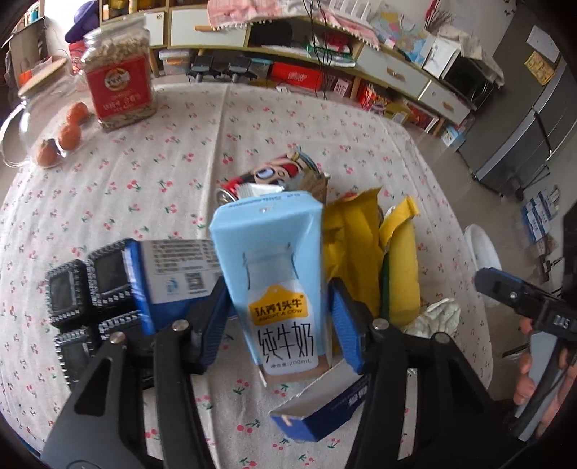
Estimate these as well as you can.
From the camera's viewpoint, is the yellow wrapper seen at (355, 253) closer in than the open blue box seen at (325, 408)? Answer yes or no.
No
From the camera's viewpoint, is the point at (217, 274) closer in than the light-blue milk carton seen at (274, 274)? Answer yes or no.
No
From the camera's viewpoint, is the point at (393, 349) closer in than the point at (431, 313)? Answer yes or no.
Yes
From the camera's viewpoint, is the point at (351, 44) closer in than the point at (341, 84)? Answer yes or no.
Yes
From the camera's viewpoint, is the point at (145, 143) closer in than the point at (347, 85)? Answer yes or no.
Yes
